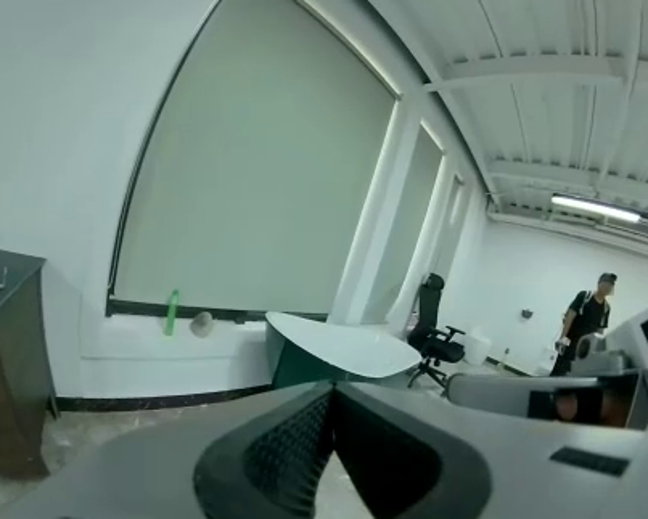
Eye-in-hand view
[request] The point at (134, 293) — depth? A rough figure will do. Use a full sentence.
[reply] Looking through the camera, the point at (134, 293) is about 41 in away.
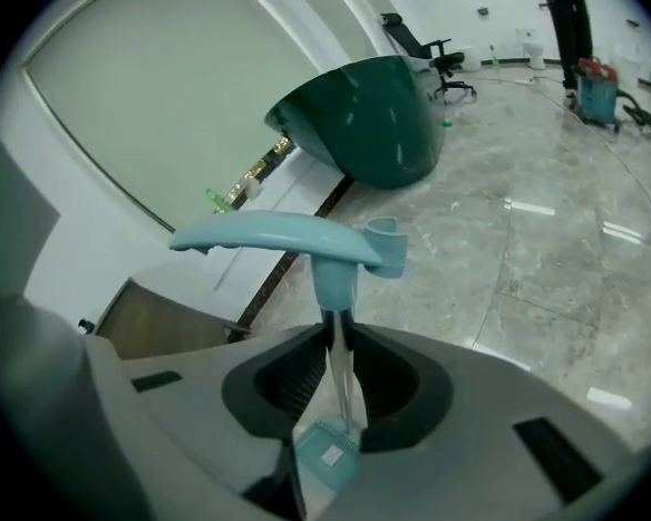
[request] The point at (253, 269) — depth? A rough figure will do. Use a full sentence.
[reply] Looking through the camera, the point at (253, 269) is about 39 in away.
